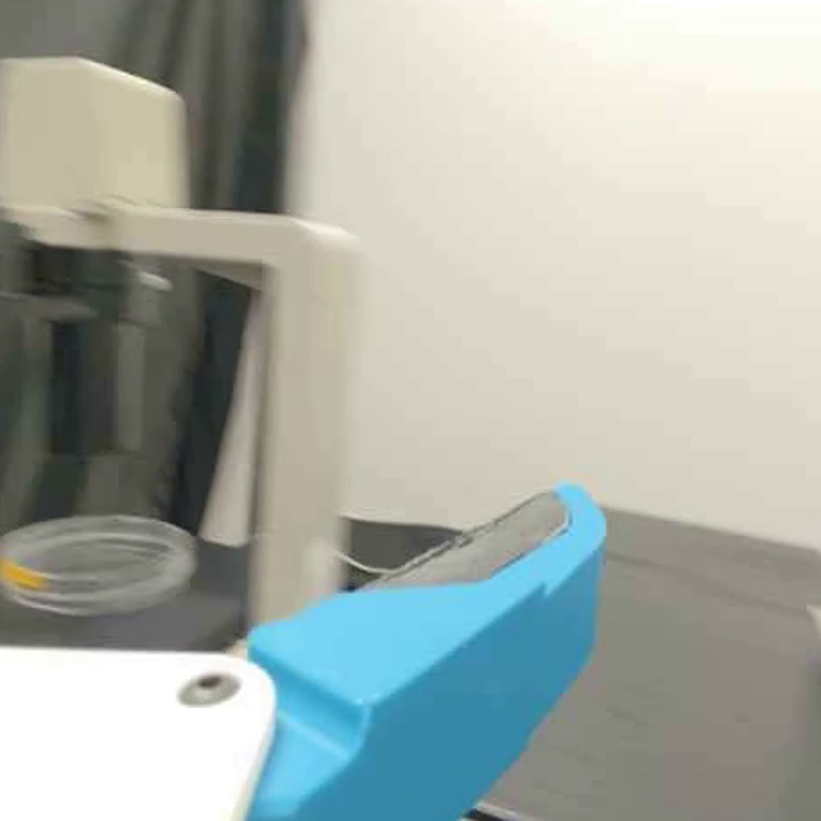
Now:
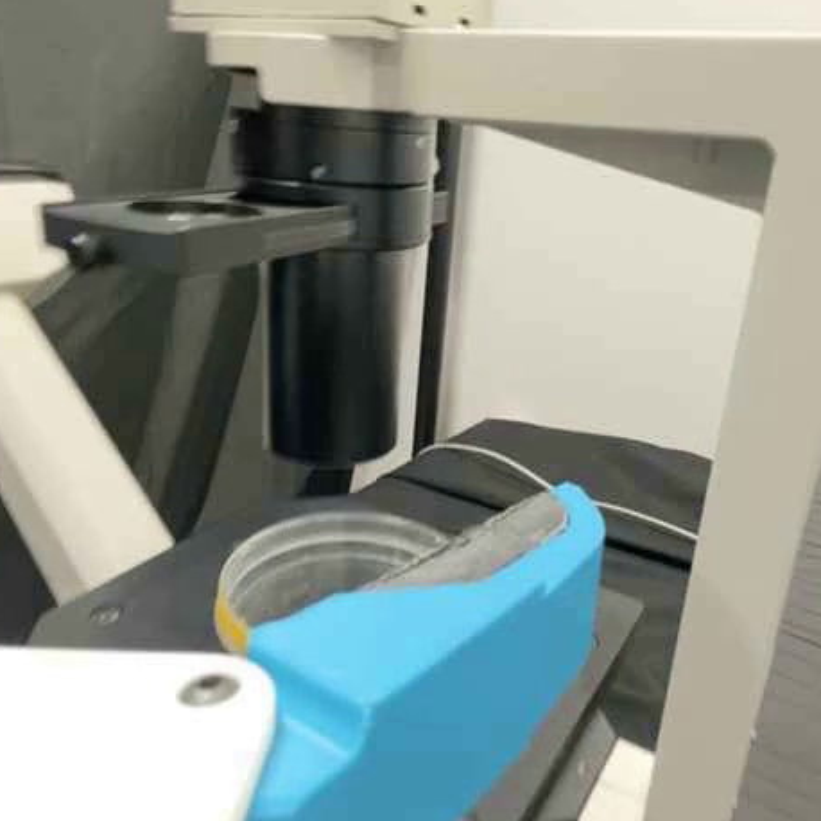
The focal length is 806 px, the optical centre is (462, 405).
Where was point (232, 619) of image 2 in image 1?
[10, 564]
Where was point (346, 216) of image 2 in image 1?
[90, 301]
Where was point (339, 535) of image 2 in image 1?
[99, 532]
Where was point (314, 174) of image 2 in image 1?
[65, 281]
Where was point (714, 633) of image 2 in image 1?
[281, 525]
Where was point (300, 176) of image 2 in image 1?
[57, 282]
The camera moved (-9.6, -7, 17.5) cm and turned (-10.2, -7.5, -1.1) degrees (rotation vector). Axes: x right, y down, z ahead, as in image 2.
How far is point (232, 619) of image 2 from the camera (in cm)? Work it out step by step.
Same point in image 1: (10, 564)
Lens distortion: small
With the camera's turn undone = (10, 564) rotated by (10.2, 7.5, 1.1) degrees = (145, 406)
Disparity in y = 406 − 619 = -213 px
Pixels from centre = 406 − 405 = 1 px
Depth = (focal length × move down − pixels from centre × move ahead) ÷ disparity = (806 × (-7) − 1 × 17.5) ÷ (-213) = (-5642 − 17.5) ÷ (-213) = -5659.5 ÷ (-213) = 26.6 cm
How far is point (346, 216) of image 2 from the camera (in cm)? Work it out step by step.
Same point in image 1: (90, 301)
Lens distortion: small
With the camera's turn undone = (90, 301) rotated by (10.2, 7.5, 1.1) degrees = (203, 153)
Disparity in x = 203 − 346 = -143 px
Pixels from centre = 203 − 462 = -259 px
Depth = (focal length × move right − pixels from centre × move ahead) ÷ disparity = (806 × (-9.6) − (-259) × 17.5) ÷ (-143) = (-7737.6 − (-4532.5)) ÷ (-143) = -3205.1 ÷ (-143) = 22.4 cm
